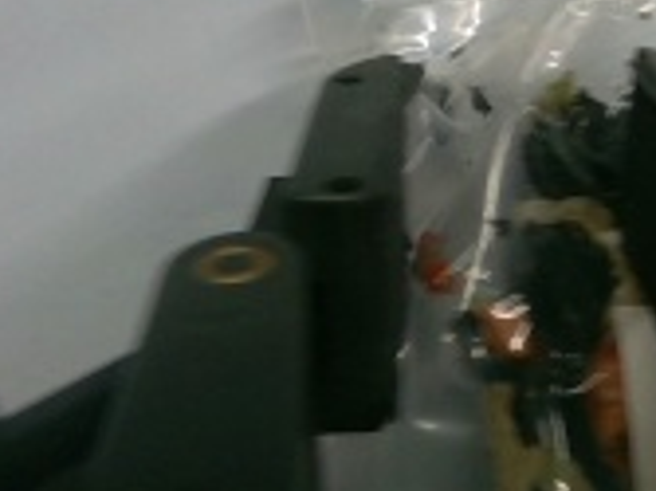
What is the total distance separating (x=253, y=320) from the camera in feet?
0.214

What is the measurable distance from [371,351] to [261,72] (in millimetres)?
46

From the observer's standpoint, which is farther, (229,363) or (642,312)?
(642,312)

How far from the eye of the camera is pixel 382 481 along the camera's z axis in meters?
0.092

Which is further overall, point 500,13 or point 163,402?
point 500,13

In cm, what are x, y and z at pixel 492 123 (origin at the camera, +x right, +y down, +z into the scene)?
(1.8, -1.4, 9.3)

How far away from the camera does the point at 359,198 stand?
0.237 feet

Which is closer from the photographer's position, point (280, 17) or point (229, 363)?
point (229, 363)

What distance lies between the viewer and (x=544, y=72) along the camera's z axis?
0.301 feet

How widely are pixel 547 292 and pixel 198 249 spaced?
0.134 feet

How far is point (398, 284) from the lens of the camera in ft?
0.274

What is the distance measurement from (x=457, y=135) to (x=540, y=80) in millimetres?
11

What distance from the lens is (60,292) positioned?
0.347 feet

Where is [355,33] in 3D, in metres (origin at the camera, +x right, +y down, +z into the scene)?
(0.004, -0.027, 0.107)

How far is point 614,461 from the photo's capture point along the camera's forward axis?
0.291 ft

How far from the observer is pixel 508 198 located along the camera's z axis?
92mm

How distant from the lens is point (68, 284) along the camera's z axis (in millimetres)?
106

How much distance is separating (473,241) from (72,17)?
0.059 m

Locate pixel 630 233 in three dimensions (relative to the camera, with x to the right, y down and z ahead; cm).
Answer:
(3.3, -0.1, 8.8)

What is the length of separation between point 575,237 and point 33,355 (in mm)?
63

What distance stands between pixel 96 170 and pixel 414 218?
1.58 inches
